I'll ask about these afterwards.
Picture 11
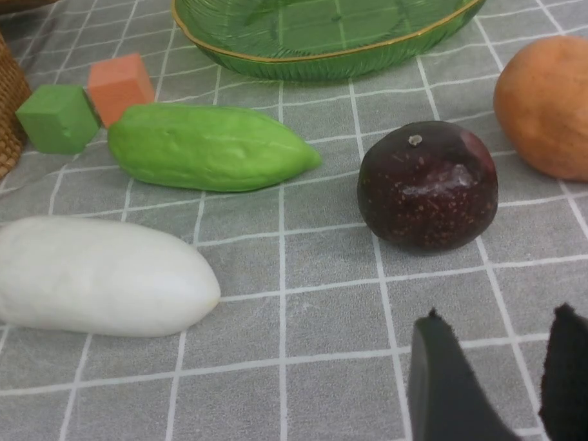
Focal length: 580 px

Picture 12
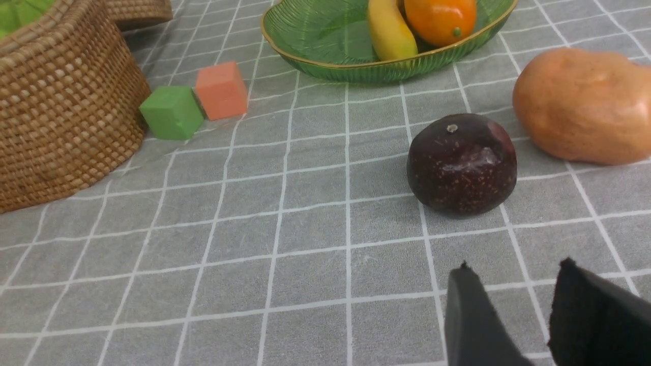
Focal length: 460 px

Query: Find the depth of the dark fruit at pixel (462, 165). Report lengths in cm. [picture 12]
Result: 25.5 centimeters
